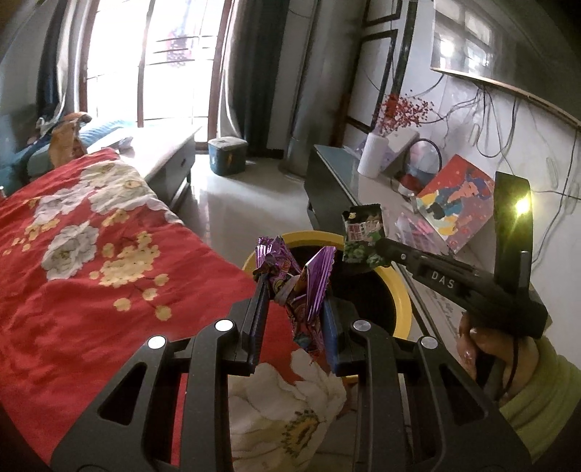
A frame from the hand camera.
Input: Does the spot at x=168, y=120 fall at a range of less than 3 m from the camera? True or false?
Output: true
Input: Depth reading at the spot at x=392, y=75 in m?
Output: 1.013 m, roughly.
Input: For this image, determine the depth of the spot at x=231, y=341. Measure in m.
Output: Depth: 0.072 m.
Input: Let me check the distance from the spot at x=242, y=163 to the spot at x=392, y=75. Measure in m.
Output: Straight line: 1.290 m.
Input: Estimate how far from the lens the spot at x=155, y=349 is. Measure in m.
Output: Looks like 0.059 m.
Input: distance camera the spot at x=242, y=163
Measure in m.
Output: Somewhere near 1.712 m.
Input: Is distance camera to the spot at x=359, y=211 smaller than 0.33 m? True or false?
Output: true
